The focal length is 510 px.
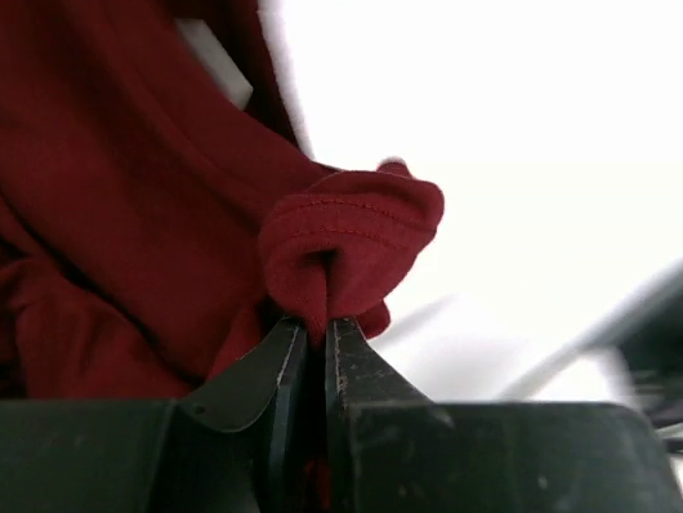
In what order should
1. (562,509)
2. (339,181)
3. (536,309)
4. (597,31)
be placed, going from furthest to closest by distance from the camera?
1. (597,31)
2. (536,309)
3. (339,181)
4. (562,509)

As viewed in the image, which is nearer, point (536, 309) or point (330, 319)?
point (330, 319)

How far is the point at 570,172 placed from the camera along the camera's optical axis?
38.1cm

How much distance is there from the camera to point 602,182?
0.398 metres

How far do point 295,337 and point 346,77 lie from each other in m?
0.224

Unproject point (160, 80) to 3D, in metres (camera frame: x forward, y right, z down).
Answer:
(0.219, -0.079, -0.077)

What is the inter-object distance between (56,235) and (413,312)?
192mm

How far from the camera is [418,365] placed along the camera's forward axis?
299 millimetres

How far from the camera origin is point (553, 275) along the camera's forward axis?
0.360 m

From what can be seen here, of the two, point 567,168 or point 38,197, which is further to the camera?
point 567,168

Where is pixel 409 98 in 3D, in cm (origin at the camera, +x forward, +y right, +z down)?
(31.9, 4.3, -10.0)

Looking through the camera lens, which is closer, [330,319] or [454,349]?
[330,319]

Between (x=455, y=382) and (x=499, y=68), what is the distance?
220 millimetres

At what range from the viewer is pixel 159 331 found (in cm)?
19.7

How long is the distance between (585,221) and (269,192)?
0.894 feet

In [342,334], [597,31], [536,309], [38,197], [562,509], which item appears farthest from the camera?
[597,31]

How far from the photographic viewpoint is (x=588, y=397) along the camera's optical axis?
0.362 m

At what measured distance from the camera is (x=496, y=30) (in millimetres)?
362

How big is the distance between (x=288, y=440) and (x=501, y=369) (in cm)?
27.6

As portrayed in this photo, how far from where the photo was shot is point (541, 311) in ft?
1.151

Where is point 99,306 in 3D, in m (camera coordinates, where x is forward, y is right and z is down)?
(0.193, -0.093, 0.019)

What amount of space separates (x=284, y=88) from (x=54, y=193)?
134 millimetres

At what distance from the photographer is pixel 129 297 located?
0.649 feet
